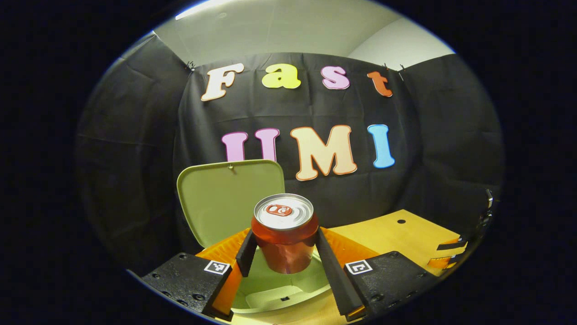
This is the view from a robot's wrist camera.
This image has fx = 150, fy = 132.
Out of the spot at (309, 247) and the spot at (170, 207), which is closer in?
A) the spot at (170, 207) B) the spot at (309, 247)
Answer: B
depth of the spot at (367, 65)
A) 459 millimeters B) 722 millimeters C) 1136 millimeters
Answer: B
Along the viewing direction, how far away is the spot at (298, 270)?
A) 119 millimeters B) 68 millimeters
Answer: A
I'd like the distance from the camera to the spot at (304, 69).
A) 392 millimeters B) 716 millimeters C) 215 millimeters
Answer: B
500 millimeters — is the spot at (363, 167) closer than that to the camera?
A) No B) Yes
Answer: A
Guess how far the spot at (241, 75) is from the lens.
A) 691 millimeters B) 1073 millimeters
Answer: A
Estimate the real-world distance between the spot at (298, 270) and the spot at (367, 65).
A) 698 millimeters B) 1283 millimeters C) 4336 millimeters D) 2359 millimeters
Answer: B
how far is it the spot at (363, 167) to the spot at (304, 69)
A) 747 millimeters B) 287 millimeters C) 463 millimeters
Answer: A
